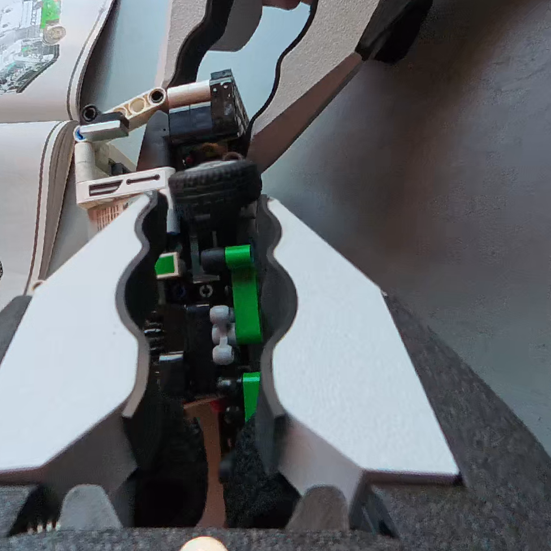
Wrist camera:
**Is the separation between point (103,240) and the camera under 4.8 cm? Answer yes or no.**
No

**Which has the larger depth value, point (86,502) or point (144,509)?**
point (144,509)

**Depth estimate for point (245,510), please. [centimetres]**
12.0

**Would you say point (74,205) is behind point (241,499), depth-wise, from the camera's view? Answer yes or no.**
Yes

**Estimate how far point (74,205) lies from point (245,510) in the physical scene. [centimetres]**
22.5

